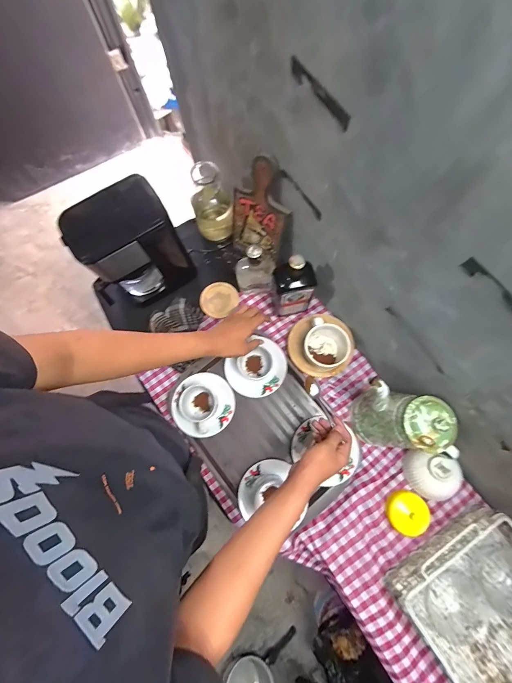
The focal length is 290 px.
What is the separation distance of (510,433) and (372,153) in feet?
1.458

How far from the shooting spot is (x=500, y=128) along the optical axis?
0.784 ft

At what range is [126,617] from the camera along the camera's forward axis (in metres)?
0.214

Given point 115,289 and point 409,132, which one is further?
point 115,289

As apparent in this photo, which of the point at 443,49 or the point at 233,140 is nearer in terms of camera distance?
the point at 443,49

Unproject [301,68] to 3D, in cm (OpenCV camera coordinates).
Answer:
(6.0, -36.2, 39.0)

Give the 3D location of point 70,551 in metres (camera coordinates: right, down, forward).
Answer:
(-0.127, 0.144, 0.203)

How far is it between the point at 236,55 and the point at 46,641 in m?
0.736

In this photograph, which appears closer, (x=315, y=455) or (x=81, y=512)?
(x=81, y=512)

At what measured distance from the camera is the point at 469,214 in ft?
0.993

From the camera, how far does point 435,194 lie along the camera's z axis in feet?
1.065

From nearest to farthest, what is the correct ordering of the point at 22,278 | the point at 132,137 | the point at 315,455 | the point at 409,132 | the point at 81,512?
the point at 81,512, the point at 409,132, the point at 315,455, the point at 22,278, the point at 132,137

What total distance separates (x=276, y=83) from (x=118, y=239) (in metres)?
0.367

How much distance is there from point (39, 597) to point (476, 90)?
46.7 cm

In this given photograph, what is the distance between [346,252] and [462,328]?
23.6 cm

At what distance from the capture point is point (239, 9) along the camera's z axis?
42.2 centimetres

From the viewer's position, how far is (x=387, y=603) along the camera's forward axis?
572 millimetres

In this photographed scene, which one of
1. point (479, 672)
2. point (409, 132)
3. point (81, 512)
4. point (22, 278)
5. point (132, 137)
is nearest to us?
point (81, 512)

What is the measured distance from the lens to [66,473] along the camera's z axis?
23.2cm

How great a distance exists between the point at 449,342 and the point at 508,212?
217 millimetres

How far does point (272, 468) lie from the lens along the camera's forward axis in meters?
0.669

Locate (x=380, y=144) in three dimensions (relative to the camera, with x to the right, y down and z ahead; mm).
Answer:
(147, -231, 346)

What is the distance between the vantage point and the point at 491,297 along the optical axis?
0.341 meters
